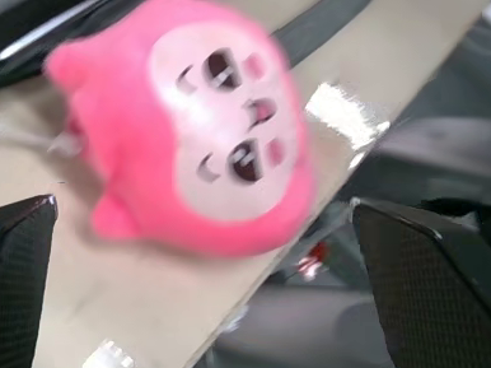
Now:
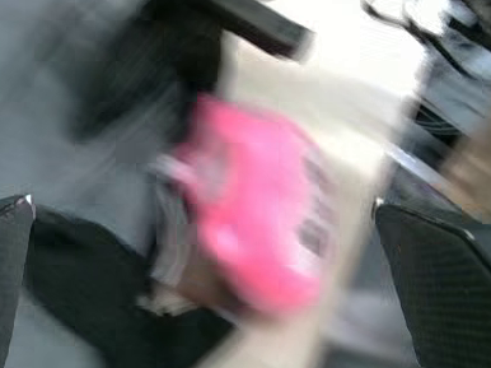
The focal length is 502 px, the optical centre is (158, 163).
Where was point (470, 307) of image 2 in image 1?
on the gripper
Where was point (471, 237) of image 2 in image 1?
on the gripper
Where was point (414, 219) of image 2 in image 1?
on the gripper
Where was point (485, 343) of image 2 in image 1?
on the gripper
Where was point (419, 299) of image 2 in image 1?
on the gripper
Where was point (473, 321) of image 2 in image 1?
on the gripper
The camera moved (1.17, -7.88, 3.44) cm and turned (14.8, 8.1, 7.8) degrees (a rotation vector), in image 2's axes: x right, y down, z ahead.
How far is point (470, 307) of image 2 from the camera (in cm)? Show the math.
Same point in image 1: it moves with the camera, so can't triangulate
Estimated depth ≈ 7.1 cm
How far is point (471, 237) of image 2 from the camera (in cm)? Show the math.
Same point in image 1: it moves with the camera, so can't triangulate
Estimated depth ≈ 7.4 cm
